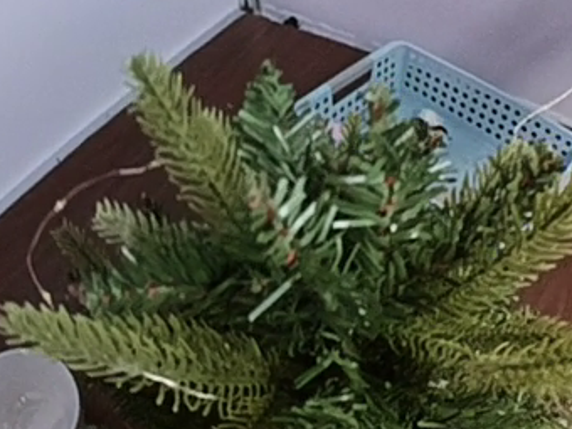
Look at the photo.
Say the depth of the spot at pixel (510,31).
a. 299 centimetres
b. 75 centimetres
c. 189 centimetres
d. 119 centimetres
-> b
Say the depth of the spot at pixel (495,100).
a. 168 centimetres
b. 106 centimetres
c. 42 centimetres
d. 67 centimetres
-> d
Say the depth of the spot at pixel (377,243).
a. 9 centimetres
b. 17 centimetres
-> b
